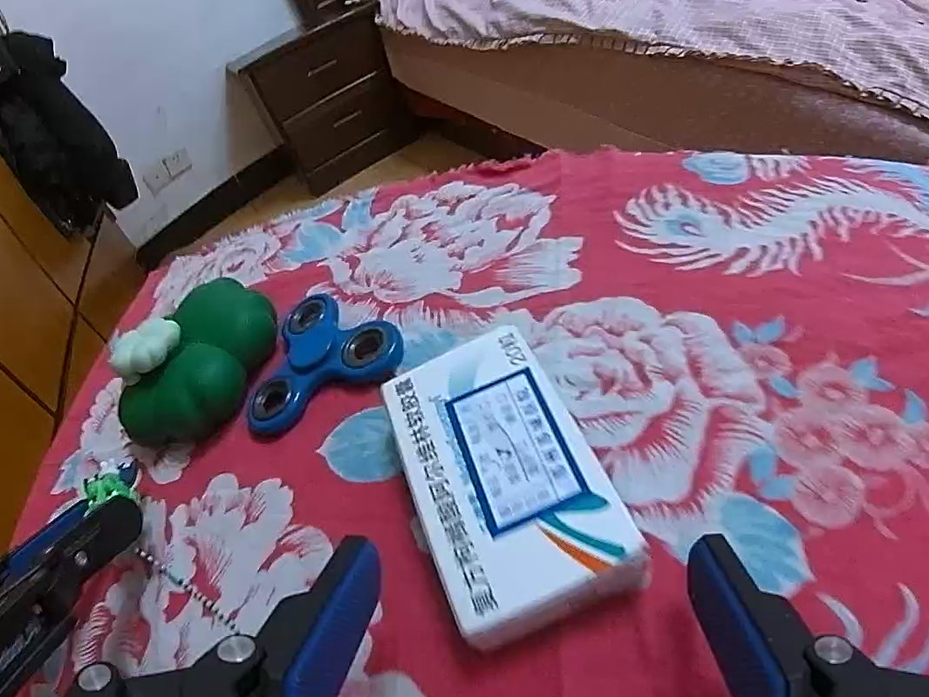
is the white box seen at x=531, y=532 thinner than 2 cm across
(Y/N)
N

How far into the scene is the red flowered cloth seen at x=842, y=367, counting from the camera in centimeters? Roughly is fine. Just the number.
16

